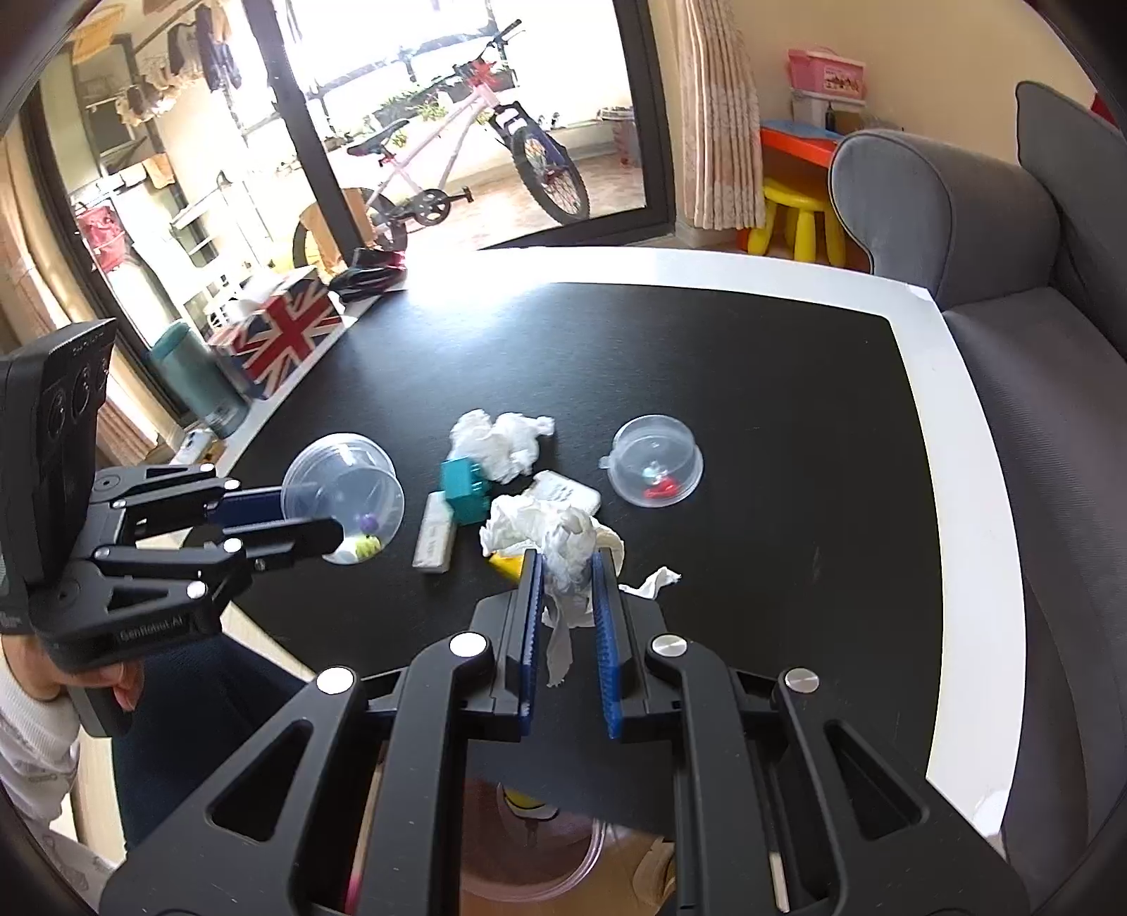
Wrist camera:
**Teleop here, how wide is the teal block seen at (465, 490) so I can set the jaws? In millimeters, please. Just the number.**
28

**Calculate the distance from the black table seen at (775, 423) to the Union Jack box seen at (282, 332). In millimeters, please. Just the number.**
551

**whats closer to the camera the crumpled tissue seen at (564, 547) or the black table seen at (775, 423)**
crumpled tissue

**If you measured the teal block seen at (465, 490) with a tape, what would you get along its longest side? In millimeters, please. Just the number.**
43

